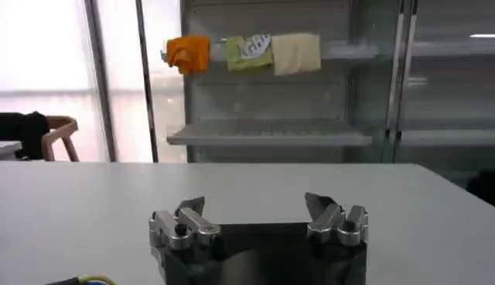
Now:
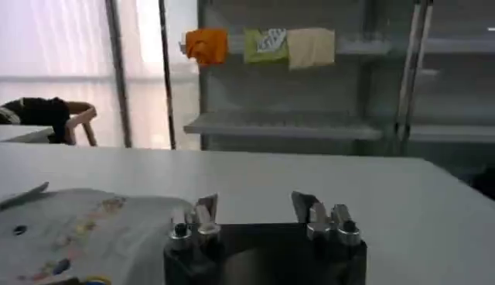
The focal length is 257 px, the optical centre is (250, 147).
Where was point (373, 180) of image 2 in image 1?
[365, 190]
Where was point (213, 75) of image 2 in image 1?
[198, 85]
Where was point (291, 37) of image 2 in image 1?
[275, 43]
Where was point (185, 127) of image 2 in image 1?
[168, 139]
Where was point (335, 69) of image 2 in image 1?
[321, 76]
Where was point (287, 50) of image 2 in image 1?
[272, 56]
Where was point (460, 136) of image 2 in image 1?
[452, 140]
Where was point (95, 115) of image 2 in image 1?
[76, 129]
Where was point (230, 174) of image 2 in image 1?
[205, 188]
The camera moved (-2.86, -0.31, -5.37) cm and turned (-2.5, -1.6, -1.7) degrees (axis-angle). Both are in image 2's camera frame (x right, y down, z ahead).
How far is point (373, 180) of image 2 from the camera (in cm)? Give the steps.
In image 1: (365, 190)
Lens distortion: small
Without the rotation = (365, 190) rotated by (2.5, 1.6, 1.7) degrees = (372, 183)
Disparity in y = 183 - 180 = 3 px, too small to triangulate
Depth by eye ≈ 49.6 cm
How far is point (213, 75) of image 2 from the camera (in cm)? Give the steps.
In image 1: (198, 85)
Lens distortion: small
Without the rotation = (198, 85) rotated by (2.5, 1.6, 1.7) degrees = (207, 72)
Disparity in x = 207 - 213 = -6 px, too small to triangulate
Depth by eye ≈ 150.7 cm
